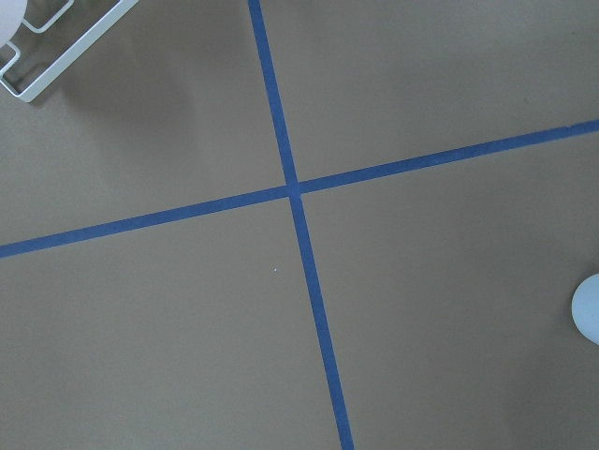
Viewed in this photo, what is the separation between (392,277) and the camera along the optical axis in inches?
14.11

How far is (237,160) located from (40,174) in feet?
0.547

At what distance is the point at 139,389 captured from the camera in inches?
14.12

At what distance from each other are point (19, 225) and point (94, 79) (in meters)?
0.139

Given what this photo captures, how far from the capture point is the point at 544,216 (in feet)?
1.175

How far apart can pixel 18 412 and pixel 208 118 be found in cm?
29.1

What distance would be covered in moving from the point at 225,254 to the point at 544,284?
0.864 feet

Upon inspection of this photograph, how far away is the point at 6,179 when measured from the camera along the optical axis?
14.46 inches

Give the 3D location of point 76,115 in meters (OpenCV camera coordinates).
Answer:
(-0.189, -0.095, 0.368)

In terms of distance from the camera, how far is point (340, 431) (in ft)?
1.166

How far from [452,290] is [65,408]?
1.097 feet

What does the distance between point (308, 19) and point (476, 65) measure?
0.147m

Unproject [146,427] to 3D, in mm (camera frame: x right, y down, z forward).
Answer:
(-126, 165, 358)

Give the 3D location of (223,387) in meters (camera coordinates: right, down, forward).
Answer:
(-0.063, 0.131, 0.358)

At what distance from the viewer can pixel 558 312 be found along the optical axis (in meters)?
0.355

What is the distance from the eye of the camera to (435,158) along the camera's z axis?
14.22 inches

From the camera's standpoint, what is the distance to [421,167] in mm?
362

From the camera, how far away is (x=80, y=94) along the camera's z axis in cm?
36.9
